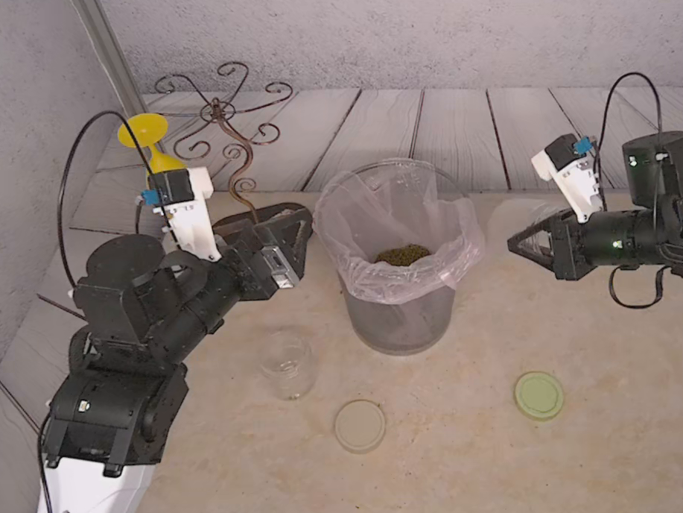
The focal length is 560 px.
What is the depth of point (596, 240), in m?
0.574
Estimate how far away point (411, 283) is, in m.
0.762
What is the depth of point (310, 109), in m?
1.120
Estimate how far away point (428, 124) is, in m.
1.143
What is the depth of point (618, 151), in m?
1.197
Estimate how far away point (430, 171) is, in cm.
90.3
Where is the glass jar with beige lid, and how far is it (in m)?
(290, 372), 0.867 m
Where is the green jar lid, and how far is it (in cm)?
(537, 394), 92.6 cm
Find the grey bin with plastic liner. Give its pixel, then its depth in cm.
(366, 209), 93.2 cm
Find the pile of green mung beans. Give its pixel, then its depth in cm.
(410, 253), 102.8 cm
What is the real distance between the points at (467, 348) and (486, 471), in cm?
20.8
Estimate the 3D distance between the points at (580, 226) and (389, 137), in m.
0.649
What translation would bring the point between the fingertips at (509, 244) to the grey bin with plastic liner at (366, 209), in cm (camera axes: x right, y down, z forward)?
-19.2, -5.4, 26.4
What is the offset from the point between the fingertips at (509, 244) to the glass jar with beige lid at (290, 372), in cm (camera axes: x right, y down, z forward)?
-30.5, 20.1, 19.8
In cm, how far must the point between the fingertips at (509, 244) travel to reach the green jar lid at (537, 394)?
37.0
